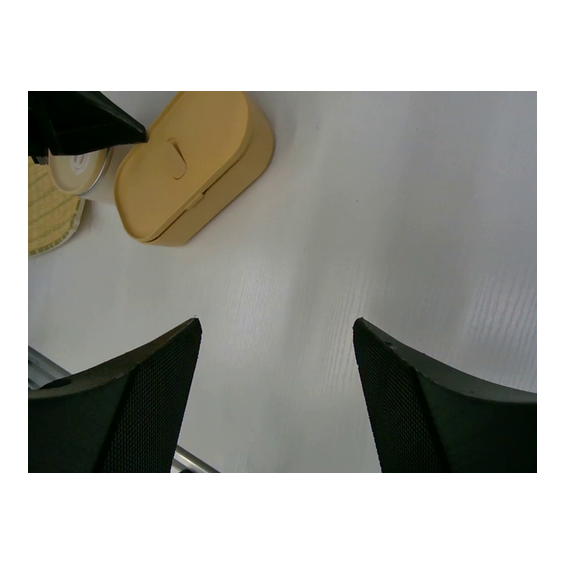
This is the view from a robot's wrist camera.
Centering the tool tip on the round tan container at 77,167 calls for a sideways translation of 23.5 cm left.
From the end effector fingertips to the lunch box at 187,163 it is 22.2 cm.
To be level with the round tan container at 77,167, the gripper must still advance 25.7 cm.
